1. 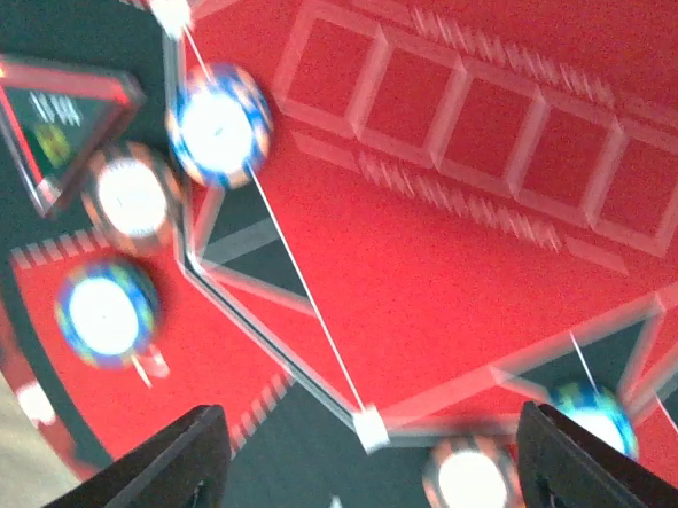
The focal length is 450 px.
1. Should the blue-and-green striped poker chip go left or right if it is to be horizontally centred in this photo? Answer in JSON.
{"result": "right"}
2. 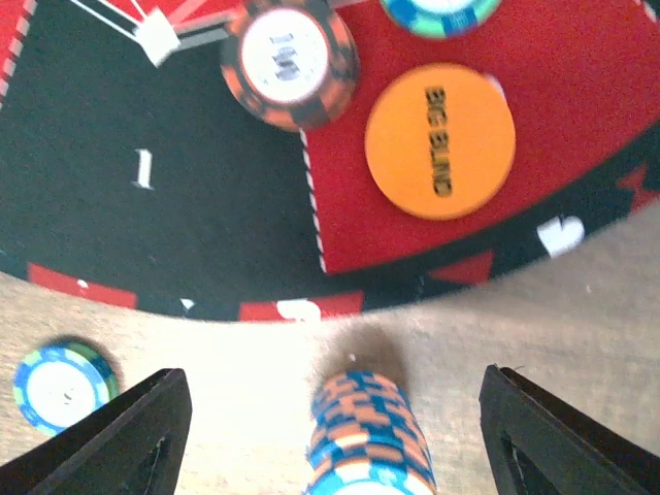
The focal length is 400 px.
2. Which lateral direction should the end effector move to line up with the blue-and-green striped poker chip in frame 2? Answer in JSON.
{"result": "right"}
